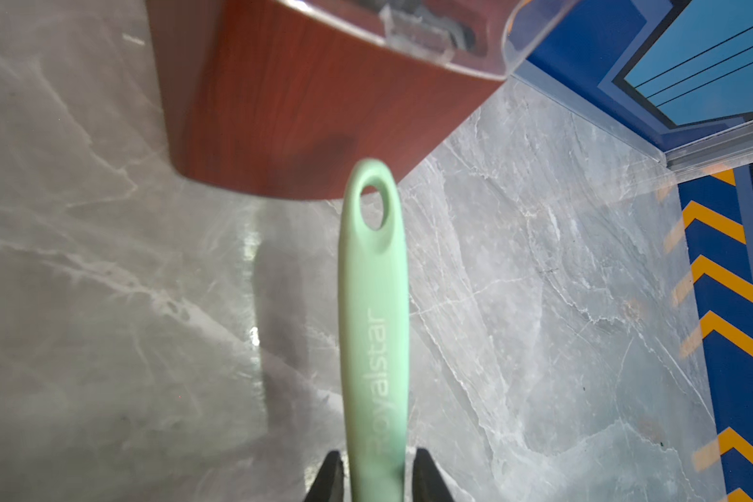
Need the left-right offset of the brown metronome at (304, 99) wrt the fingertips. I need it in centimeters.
Left: 1.9 centimeters
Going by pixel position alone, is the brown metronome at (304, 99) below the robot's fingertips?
No
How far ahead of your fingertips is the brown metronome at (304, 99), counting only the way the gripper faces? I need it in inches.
Approx. 1.1 inches
